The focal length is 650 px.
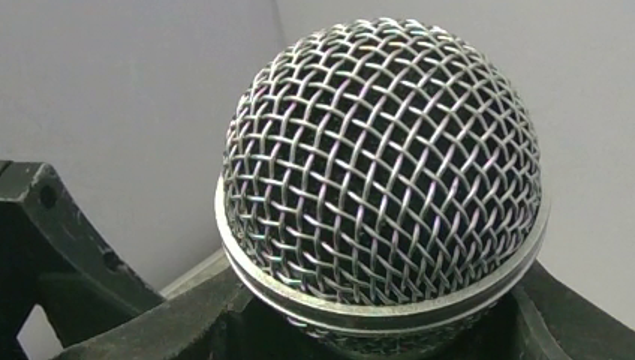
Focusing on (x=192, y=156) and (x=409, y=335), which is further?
(x=192, y=156)

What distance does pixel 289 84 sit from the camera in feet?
0.303

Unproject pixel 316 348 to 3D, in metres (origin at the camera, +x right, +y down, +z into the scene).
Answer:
(0.000, 0.027, 0.107)

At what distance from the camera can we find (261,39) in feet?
2.236

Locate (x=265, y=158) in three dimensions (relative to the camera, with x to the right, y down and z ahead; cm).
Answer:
(-0.7, -0.3, 9.1)

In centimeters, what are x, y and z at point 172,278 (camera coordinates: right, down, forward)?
(-15.4, 10.6, 74.6)

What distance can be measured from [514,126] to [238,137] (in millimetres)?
40

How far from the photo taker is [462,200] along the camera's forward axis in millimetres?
84

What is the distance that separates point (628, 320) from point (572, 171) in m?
0.133

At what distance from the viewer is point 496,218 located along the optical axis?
8.7 cm

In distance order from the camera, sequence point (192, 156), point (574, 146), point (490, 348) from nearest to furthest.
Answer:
1. point (490, 348)
2. point (574, 146)
3. point (192, 156)

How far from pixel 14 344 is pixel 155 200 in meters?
0.467

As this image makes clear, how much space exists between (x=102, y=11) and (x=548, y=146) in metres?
0.381

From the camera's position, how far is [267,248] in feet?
0.303

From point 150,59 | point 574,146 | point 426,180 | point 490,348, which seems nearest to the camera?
point 426,180

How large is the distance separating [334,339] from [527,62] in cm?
37.7

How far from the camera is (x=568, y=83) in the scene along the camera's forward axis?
41.0 cm

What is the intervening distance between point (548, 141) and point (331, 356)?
0.390m

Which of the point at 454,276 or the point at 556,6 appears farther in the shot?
the point at 556,6

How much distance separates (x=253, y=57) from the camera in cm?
68.6

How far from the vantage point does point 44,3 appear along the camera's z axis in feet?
1.763

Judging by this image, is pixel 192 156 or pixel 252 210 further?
pixel 192 156

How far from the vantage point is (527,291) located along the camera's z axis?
0.318 feet
